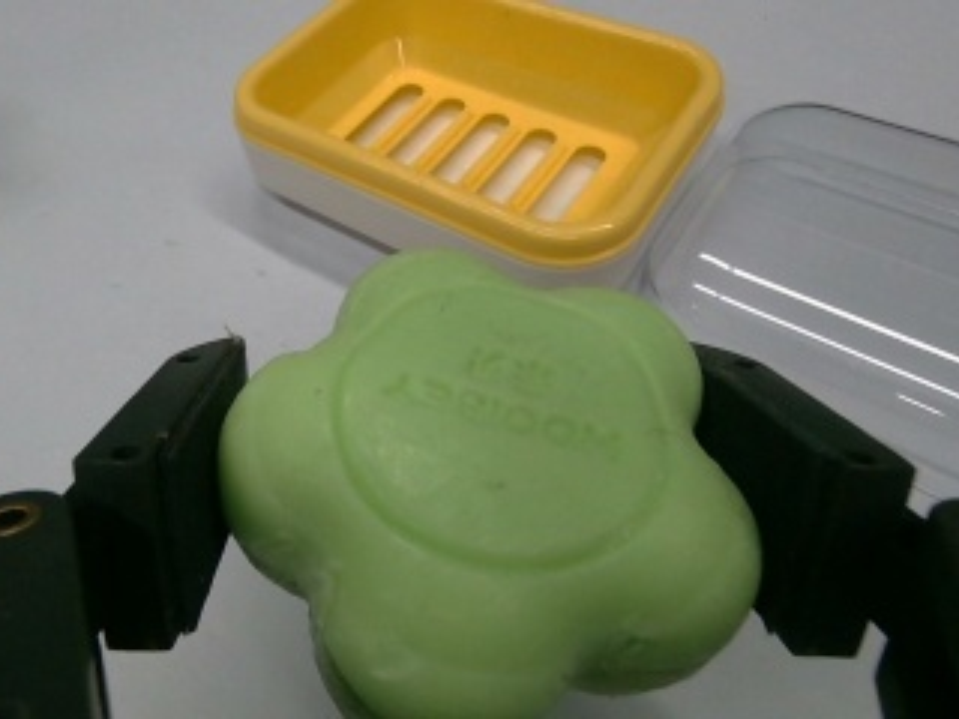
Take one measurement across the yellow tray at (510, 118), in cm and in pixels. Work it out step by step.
Physical size ≈ 13.1 cm
Edge pixels: (238, 88), (691, 158)
Apparent size = √((691 - 238)² + (158 - 88)²) = 458 px
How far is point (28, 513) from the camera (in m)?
0.065
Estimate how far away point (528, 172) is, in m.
0.207
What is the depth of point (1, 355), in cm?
19.7
